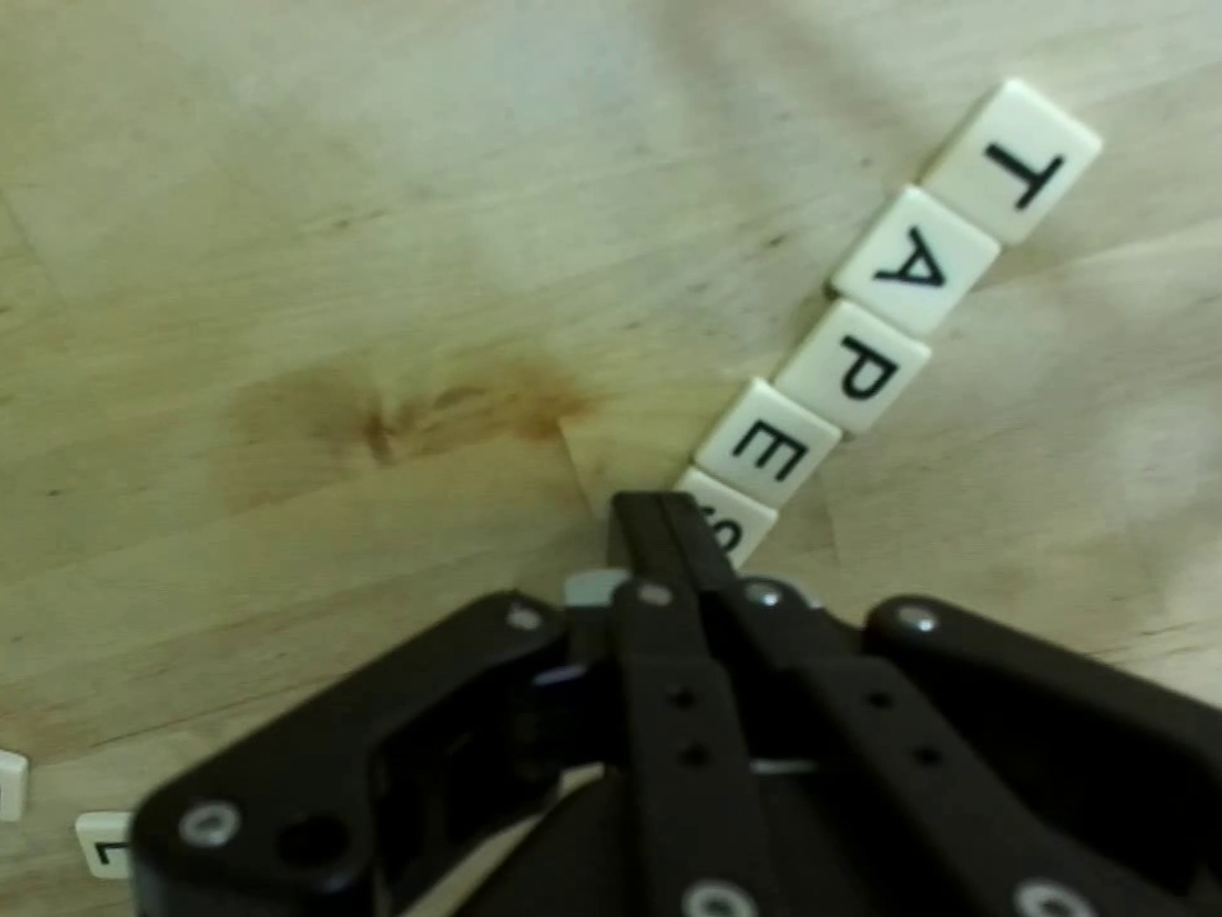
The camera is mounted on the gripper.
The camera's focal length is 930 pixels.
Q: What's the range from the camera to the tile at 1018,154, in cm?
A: The tile at 1018,154 appears at a camera distance of 14.1 centimetres.
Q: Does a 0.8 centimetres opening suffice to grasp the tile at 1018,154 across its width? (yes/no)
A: No.
